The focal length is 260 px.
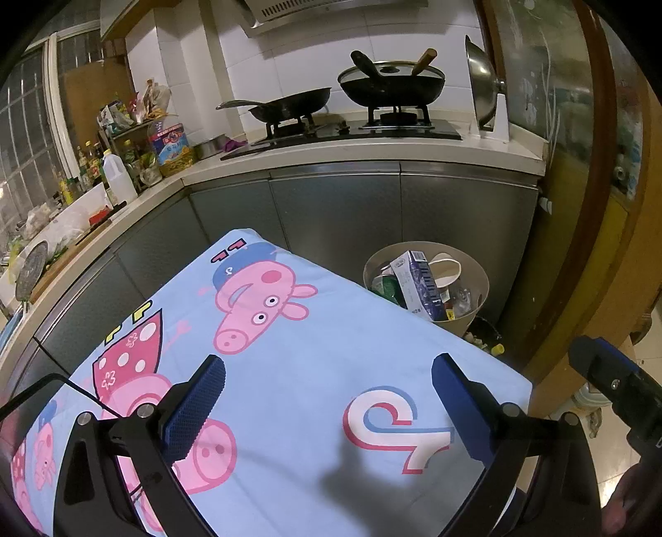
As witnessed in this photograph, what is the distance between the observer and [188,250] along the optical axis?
0.88 m

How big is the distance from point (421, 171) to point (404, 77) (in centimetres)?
26.4

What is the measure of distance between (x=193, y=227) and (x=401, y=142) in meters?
0.81

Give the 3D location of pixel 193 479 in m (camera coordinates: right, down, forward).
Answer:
(-0.146, 0.214, 0.186)

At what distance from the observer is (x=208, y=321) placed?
1.166 ft

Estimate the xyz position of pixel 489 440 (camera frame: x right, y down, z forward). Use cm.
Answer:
(5.1, 4.9, 5.6)

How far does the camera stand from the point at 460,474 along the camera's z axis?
0.16 m

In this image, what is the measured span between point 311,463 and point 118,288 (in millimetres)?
780

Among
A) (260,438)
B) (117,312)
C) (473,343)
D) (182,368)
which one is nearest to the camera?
(260,438)

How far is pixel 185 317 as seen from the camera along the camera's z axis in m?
0.37

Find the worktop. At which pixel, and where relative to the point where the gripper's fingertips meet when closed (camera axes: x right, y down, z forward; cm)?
(315, 364), offset (-1.3, 5.8, 15.2)

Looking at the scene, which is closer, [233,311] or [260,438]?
[260,438]

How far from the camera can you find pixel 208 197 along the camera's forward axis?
814 mm

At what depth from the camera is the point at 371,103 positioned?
597mm

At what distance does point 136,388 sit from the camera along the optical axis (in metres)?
0.28

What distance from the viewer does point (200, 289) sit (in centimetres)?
41.4

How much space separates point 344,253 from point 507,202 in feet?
1.65
